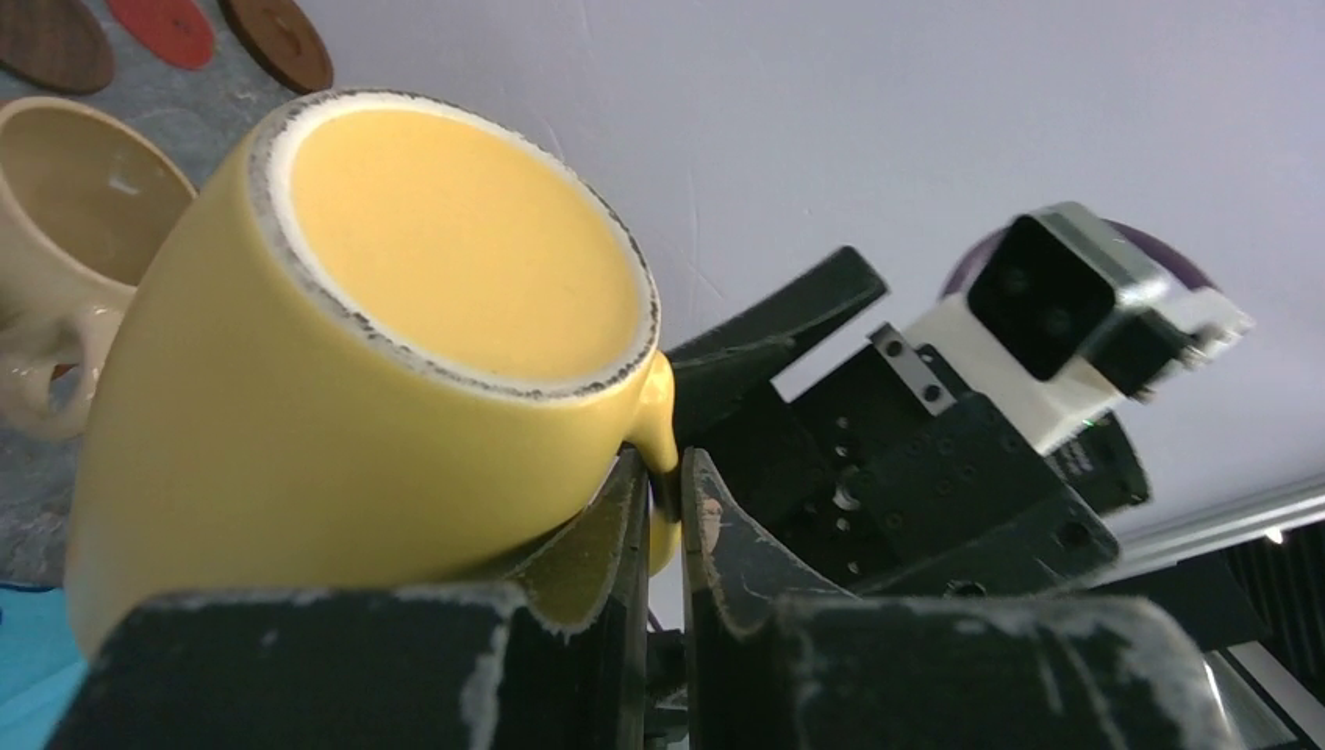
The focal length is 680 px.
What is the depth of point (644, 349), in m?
0.096
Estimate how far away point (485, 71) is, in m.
0.646
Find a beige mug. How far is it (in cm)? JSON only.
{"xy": [99, 194], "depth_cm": 29.6}
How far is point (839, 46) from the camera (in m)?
0.613
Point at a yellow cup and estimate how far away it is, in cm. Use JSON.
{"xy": [310, 457], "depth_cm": 7.7}
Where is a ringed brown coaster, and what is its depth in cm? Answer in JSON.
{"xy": [274, 30], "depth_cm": 56.7}
